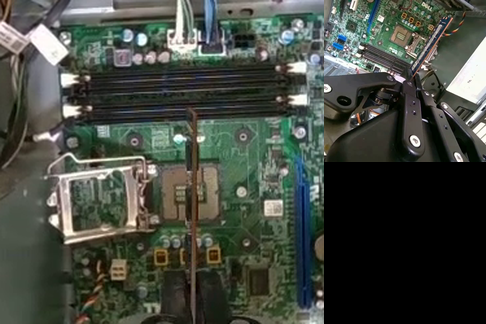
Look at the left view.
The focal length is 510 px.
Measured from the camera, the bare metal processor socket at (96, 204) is 14 inches away.
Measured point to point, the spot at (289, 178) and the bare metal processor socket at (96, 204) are 5 inches apart.
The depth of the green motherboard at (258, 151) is 14 inches.
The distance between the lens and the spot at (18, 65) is 13 inches.
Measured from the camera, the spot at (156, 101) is 14 inches away.
